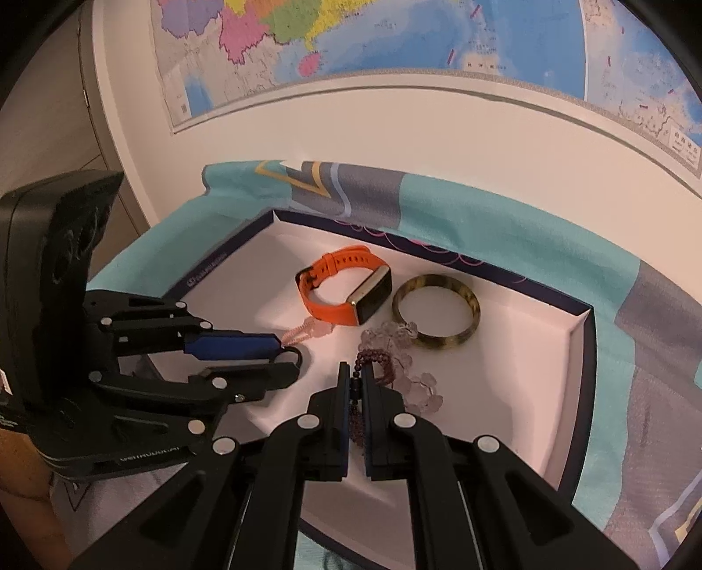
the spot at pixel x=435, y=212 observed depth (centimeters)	24.3
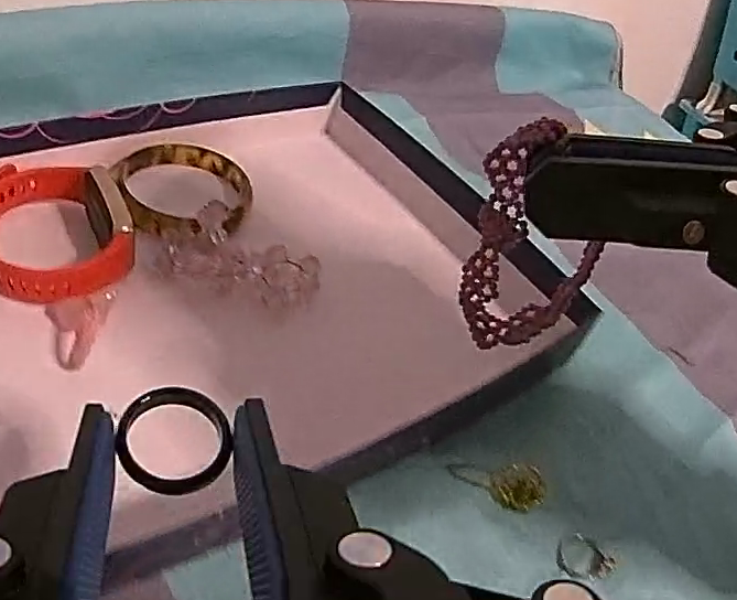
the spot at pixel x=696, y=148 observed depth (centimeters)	14.5
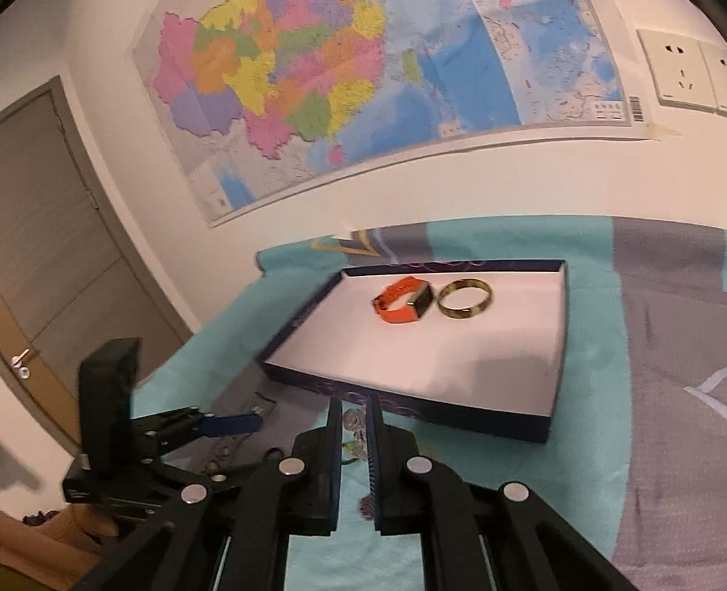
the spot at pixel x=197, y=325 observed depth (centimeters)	142.6
